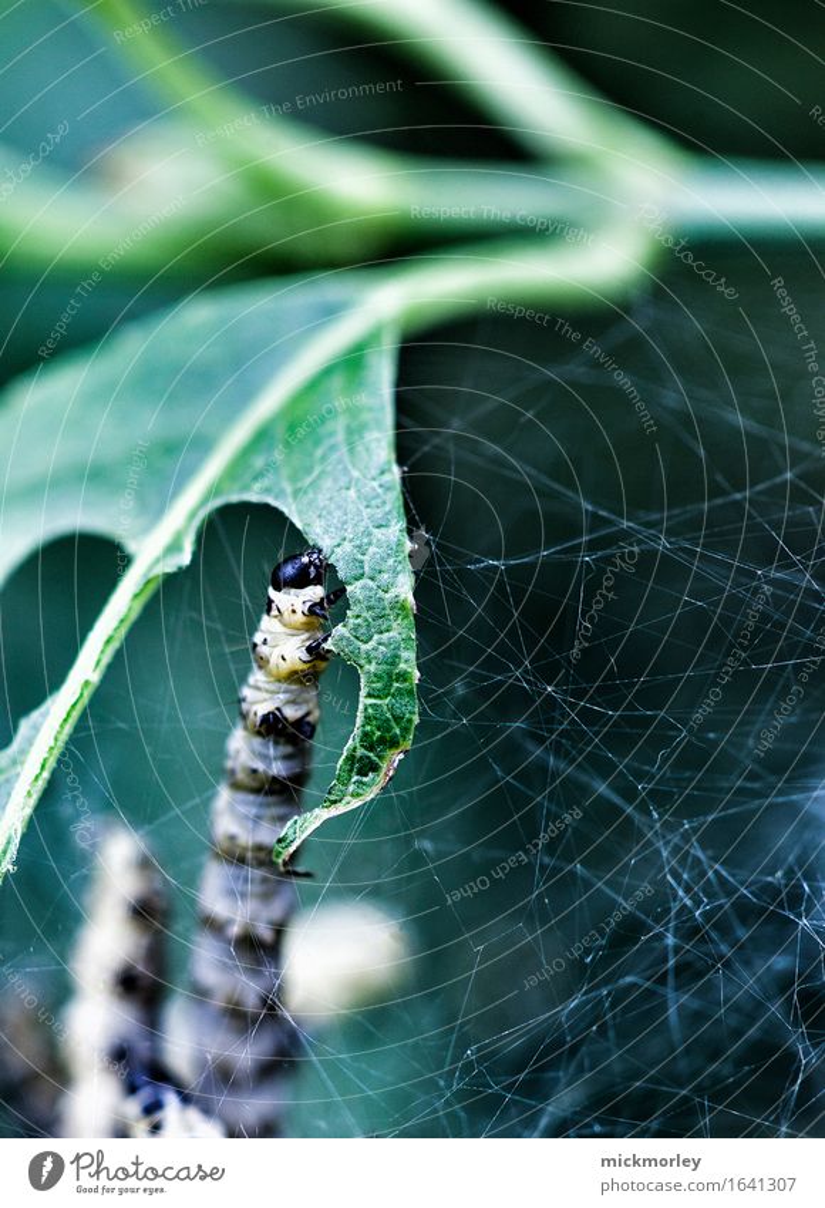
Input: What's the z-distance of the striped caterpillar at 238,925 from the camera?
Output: ~51 mm
